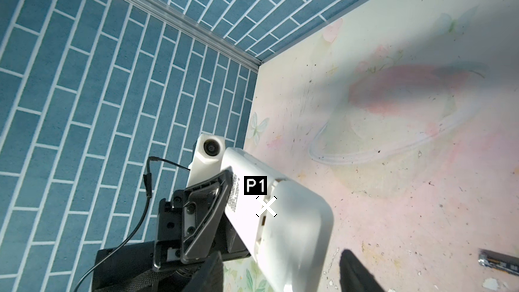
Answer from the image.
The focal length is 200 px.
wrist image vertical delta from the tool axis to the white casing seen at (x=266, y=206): up 0.1 centimetres
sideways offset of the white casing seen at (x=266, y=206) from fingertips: left 0.6 centimetres
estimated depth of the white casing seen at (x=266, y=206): 12.3 centimetres
